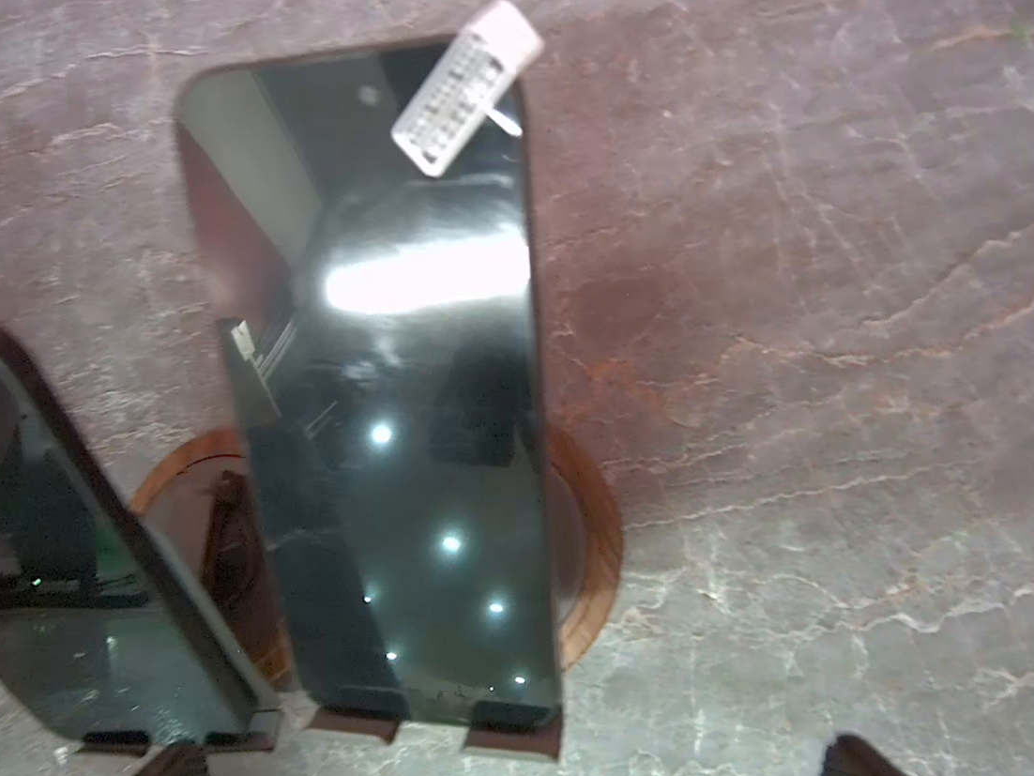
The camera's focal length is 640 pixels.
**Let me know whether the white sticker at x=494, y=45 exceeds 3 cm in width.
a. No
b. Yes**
a

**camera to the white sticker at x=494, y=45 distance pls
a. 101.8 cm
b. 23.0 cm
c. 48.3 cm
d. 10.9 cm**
d

